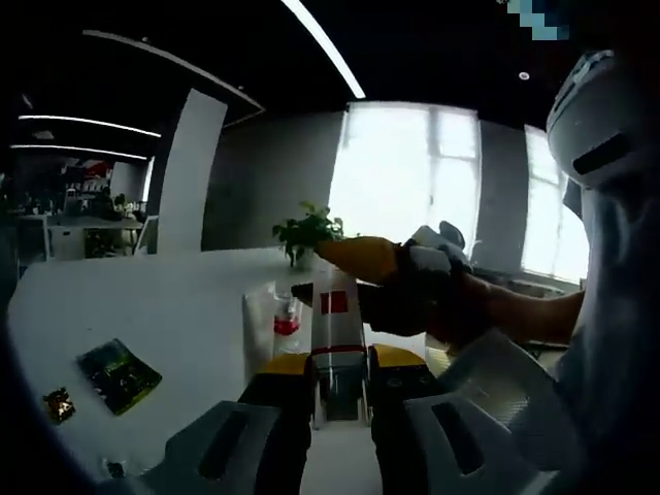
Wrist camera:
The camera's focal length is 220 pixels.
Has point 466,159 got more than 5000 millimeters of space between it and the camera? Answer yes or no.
no

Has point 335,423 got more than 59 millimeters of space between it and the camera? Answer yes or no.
yes

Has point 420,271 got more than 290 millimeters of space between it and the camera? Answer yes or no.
no

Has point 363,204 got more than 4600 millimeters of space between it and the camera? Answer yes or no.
no

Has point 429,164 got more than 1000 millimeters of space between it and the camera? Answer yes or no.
yes

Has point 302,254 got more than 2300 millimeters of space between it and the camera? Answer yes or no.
no

